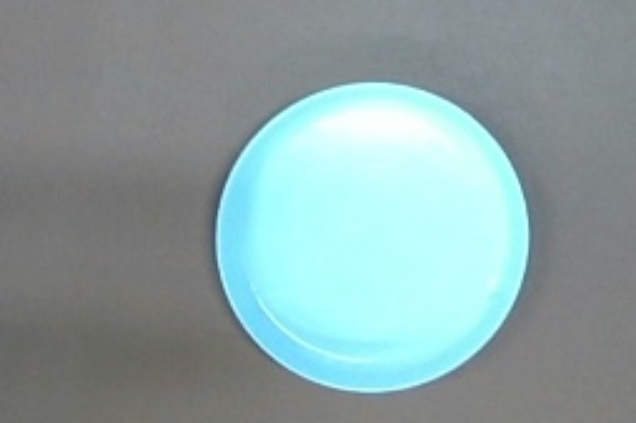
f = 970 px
The real width of the pale blue plate is roughly 188 millimeters.
The scene depth at the pale blue plate is 591 millimeters.
